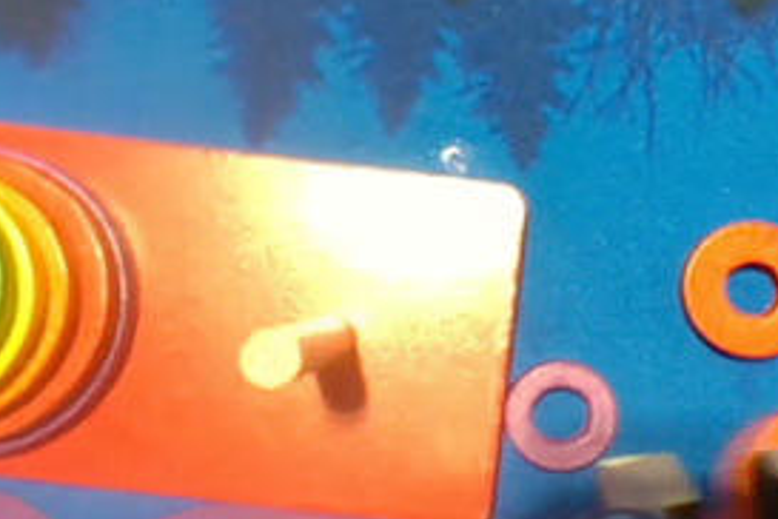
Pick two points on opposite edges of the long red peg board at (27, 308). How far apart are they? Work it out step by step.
Real span ≈ 6.0 cm
Edges: (8, 474), (49, 132)
Span in pixels = sqrt((49 - 8)^2 + (474 - 132)^2) = 344 px
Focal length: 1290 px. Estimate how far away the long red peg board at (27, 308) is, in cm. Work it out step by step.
Distance = focal length * real span / span in pixels = 1290 * 6.0 / 344 = 22.5 cm
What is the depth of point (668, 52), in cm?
23.4
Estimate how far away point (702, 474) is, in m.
0.226
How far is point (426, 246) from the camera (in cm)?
22.2
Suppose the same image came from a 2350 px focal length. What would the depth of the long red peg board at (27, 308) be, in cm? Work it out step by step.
Distance = focal length * real span / span in pixels = 2350 * 6.0 / 344 = 41.0 cm
